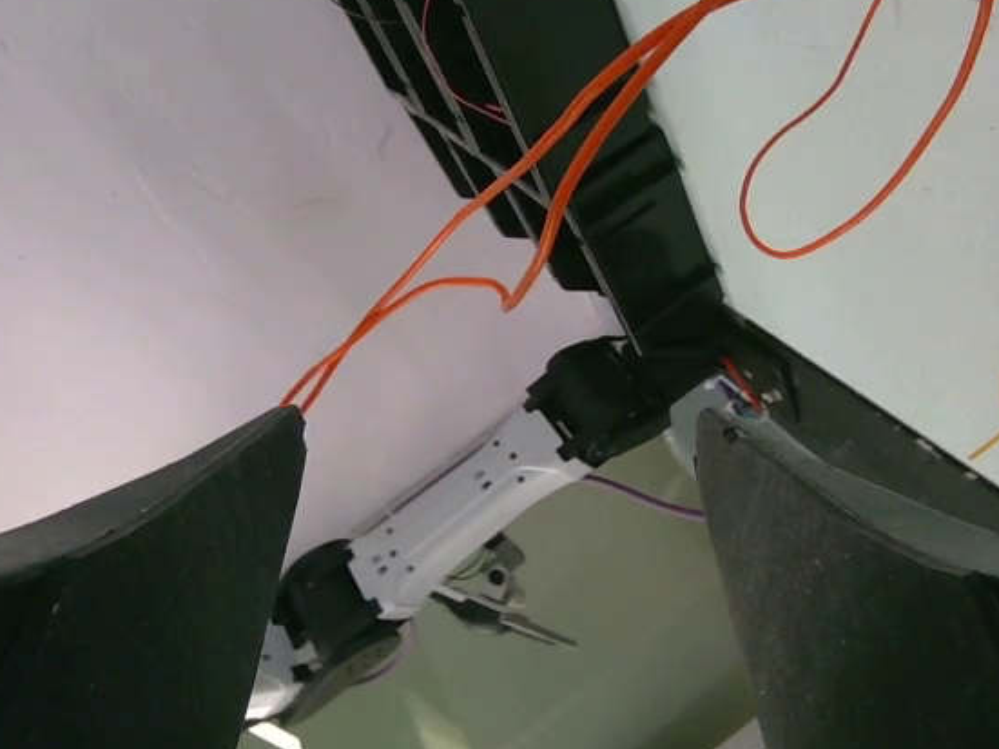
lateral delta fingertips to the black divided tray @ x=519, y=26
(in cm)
right 0.8 centimeters
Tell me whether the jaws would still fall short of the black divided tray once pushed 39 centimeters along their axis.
no
